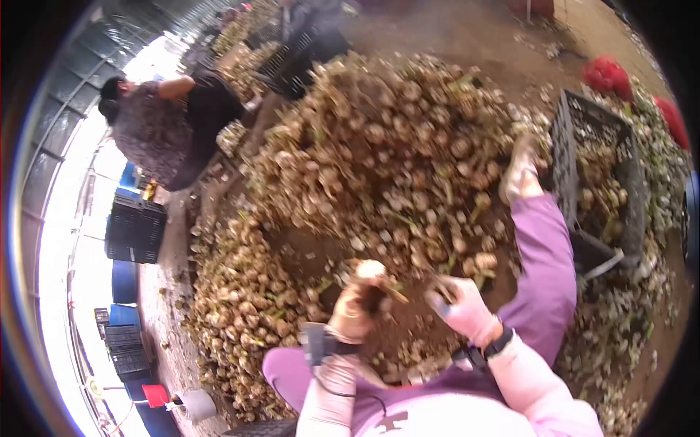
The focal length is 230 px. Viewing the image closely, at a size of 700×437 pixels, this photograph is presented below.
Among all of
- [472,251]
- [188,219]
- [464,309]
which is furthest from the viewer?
[188,219]

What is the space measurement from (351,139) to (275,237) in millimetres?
510

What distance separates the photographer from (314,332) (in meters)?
0.32

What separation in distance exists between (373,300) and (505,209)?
1.606 ft

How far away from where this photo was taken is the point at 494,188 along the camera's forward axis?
0.56 meters

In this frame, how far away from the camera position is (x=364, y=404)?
0.34 meters

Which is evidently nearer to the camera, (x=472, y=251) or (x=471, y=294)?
(x=471, y=294)

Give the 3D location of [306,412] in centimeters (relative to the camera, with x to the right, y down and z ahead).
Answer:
(-8.8, 31.8, 28.0)

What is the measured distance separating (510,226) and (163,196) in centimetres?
207.1

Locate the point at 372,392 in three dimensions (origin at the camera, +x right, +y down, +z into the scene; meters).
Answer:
(0.032, 0.345, 0.374)

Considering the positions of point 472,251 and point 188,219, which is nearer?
point 472,251

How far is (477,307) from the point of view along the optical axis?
277mm

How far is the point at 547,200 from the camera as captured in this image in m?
0.39

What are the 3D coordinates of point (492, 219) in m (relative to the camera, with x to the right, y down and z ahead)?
(0.394, -0.024, 0.571)

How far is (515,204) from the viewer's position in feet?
1.52

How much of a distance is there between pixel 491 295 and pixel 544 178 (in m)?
0.43

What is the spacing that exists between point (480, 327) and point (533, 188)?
401 millimetres

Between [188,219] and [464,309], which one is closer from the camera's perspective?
[464,309]

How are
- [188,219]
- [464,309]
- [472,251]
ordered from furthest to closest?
[188,219]
[472,251]
[464,309]

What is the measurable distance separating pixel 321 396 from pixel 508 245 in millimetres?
588

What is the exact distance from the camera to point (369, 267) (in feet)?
1.12

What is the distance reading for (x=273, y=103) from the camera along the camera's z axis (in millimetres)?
1037

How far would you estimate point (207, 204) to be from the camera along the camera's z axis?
1101 mm
